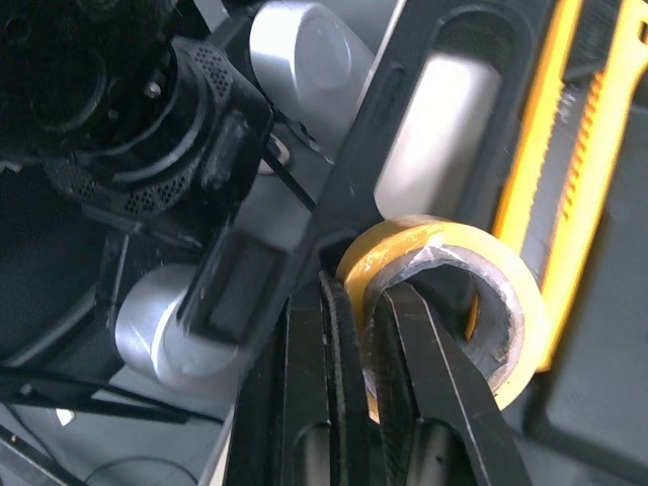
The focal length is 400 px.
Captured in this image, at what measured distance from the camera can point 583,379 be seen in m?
0.107

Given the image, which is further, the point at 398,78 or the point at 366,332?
the point at 398,78

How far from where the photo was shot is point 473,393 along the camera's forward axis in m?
0.063

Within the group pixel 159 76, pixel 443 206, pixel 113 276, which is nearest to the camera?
pixel 443 206

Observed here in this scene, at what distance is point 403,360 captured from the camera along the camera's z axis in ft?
0.217

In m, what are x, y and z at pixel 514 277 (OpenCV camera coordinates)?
(0.040, 0.007, 0.084)

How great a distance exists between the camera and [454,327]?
11.1 centimetres

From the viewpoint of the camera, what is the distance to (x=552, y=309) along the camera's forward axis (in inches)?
4.32

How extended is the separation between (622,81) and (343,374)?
0.132 m

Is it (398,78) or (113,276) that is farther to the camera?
(113,276)

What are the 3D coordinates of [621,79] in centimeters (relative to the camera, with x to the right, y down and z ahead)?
(9.4, -5.3, 12.5)

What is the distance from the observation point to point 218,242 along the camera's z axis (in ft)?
0.357

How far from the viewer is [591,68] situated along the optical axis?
0.420 feet

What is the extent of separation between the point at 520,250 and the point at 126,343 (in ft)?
0.787

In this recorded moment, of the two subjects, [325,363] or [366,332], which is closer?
[325,363]

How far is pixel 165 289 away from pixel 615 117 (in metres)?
0.244

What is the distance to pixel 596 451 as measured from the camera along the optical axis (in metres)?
0.104

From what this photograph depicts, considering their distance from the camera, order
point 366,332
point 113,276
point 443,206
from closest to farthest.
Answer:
point 366,332, point 443,206, point 113,276

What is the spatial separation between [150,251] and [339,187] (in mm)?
191

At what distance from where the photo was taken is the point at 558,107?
0.128 meters

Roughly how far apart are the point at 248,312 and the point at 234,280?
0.037 feet

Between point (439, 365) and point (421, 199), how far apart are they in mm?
83

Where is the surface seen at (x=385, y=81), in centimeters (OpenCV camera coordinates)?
(2.0, -5.4, 13.2)
